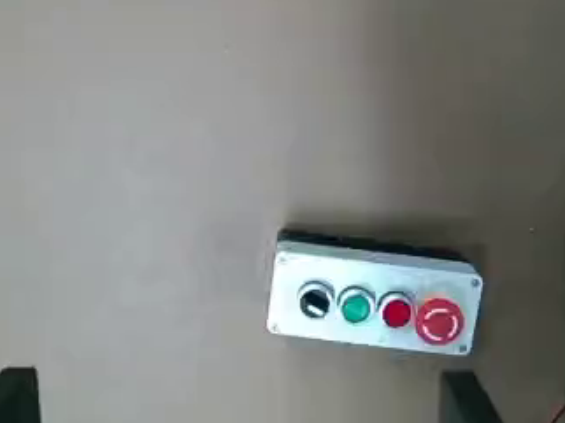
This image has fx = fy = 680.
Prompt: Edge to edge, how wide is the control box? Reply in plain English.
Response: 8.1 centimetres, roughly.

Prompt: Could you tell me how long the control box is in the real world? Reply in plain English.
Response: Roughly 17.0 centimetres at its longest.

